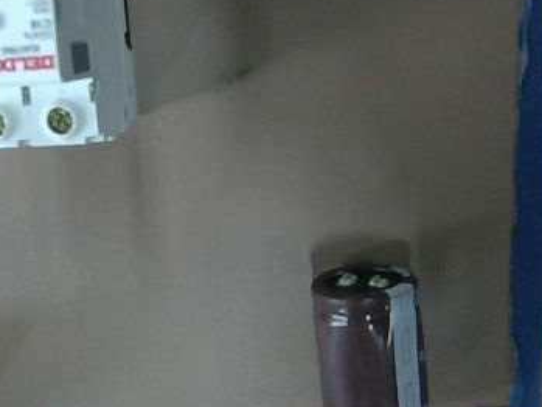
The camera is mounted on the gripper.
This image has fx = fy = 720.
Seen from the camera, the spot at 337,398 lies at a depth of 20.7 centimeters.
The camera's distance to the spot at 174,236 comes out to 22.3 centimeters.
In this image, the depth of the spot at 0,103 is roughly 17.1 centimeters.
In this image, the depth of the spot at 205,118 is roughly 21.4 centimeters.
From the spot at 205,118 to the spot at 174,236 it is 3.8 centimeters.
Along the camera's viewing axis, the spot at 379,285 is 20.4 centimeters out.
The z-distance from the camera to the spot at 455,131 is 21.3 centimeters.
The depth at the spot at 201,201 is 22.0 centimeters.
